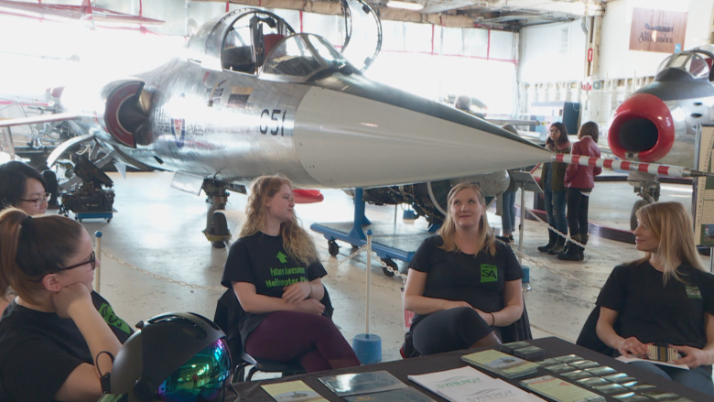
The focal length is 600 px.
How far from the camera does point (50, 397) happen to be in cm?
156

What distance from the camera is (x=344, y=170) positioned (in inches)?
155

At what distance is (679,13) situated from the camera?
9391mm

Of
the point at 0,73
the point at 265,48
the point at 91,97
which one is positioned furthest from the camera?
the point at 0,73

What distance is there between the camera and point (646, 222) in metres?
2.74

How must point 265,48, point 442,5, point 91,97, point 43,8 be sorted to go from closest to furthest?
point 265,48
point 91,97
point 43,8
point 442,5

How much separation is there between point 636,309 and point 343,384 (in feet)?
5.23

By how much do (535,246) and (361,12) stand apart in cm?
373

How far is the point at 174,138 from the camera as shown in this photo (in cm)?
528

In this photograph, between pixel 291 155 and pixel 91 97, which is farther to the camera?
pixel 91 97

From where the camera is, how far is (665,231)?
269cm

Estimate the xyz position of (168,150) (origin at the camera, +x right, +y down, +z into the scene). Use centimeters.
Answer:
(-171, -46, 546)

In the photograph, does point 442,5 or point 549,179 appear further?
point 442,5

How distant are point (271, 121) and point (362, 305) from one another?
171 centimetres

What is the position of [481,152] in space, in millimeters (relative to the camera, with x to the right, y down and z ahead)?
(740, -289, 3572)

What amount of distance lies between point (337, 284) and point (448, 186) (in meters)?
1.36

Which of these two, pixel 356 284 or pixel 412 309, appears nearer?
pixel 412 309

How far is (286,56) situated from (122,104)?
2.25 m

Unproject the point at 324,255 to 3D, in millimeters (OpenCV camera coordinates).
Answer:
(-364, 616, 6719)

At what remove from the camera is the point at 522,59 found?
25188 mm

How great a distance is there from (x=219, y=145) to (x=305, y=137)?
1086 mm

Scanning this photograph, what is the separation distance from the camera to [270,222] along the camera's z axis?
3.01m

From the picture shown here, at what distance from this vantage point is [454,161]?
11.8 feet
